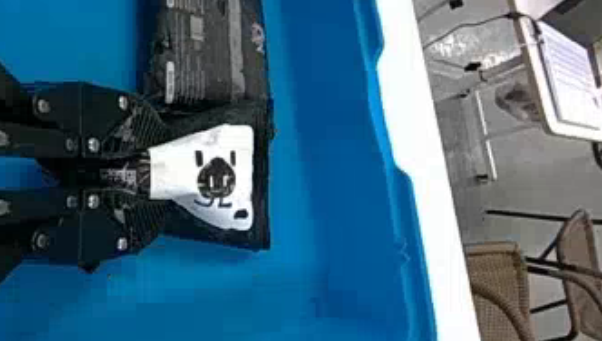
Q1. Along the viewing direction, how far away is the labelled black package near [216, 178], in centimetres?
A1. 19.6 centimetres

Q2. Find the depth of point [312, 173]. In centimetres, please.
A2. 29.2 centimetres

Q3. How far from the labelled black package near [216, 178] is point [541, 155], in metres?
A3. 3.040 metres

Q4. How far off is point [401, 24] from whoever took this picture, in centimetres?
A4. 43.7 centimetres

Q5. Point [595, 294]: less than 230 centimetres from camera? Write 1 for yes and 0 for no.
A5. 1

